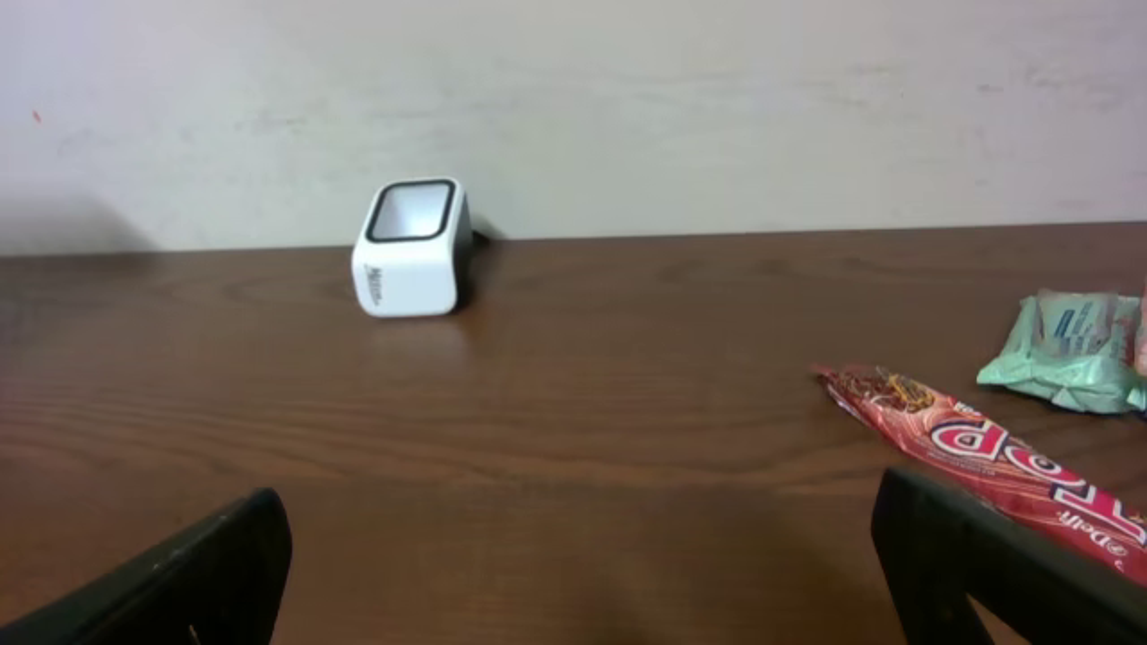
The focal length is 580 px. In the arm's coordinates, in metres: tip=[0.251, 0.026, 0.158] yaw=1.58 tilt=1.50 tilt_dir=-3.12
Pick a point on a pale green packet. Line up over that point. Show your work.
Pale green packet: at (1061, 364)
Going straight down, the gripper lands: below the image
Error right in the image: about 0.272 m
Error up in the image: about 0.216 m
Image right, in the arm's axes = (cos(yaw), sin(yaw)) = (cos(1.58), sin(1.58)) = (-0.009, 1.000)
Image up, in the arm's axes = (-sin(yaw), cos(yaw)) = (-1.000, -0.009)
Move = error right * image right + error up * image up = 0.272 * (-0.009, 1.000) + 0.216 * (-1.000, -0.009) = (-0.218, 0.270) m
Target = tip + move = (0.251, 0.026) + (-0.218, 0.270) = (0.033, 0.296) m
Distance to move = sqrt((-0.218)^2 + 0.270^2) = 0.347 m
Lined up to begin with (within 0.02 m)? 0.347 >= 0.02, so no
